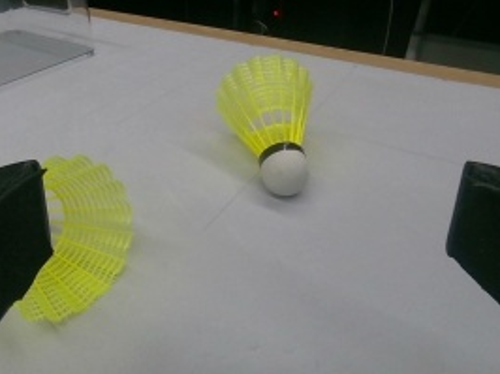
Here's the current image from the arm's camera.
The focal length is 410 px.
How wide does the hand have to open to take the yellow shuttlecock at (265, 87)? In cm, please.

5

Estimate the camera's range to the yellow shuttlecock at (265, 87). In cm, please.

25

